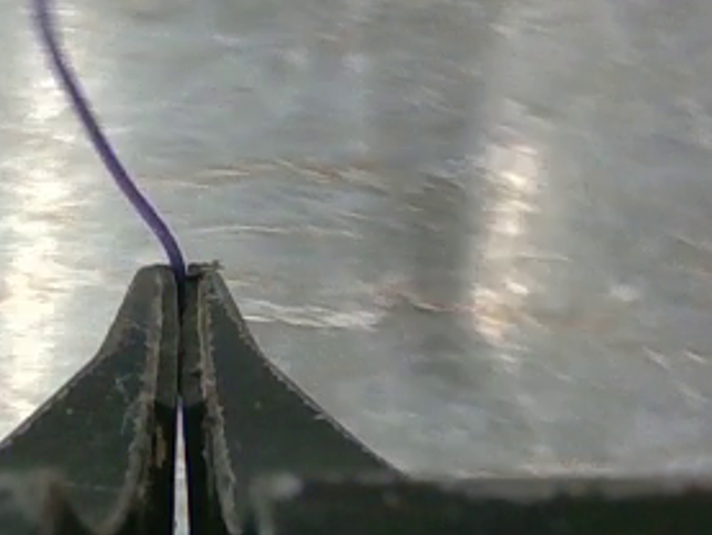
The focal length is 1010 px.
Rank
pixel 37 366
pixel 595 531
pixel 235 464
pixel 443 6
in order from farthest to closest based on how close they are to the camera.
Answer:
1. pixel 37 366
2. pixel 443 6
3. pixel 235 464
4. pixel 595 531

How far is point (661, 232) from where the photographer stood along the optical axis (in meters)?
0.214

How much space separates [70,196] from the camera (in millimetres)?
220

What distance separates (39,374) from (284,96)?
8.6 centimetres

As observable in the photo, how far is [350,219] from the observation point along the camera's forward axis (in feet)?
0.714

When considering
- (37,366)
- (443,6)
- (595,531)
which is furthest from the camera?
(37,366)

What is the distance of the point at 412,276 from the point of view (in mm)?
219

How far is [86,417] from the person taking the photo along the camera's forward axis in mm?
90

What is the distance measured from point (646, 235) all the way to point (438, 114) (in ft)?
0.158

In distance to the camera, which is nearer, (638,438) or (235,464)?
(235,464)

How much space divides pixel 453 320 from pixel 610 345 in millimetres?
32

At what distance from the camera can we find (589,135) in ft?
0.693

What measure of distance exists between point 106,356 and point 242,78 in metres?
0.116

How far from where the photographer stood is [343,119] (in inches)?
8.39

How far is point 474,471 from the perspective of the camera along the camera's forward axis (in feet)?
0.745

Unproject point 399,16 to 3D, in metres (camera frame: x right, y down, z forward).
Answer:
(0.009, -0.052, 0.208)

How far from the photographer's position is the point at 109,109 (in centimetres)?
21.6

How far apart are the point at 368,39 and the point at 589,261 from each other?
0.064 m

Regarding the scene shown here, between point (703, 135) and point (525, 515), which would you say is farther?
point (703, 135)

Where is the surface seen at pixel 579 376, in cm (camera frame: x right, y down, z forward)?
(4.5, 2.2, 22.2)

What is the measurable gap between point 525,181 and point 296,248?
5.0 centimetres

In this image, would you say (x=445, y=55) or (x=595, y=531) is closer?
(x=595, y=531)

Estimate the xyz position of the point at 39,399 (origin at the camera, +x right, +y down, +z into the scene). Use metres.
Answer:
(-0.030, 0.013, 0.094)
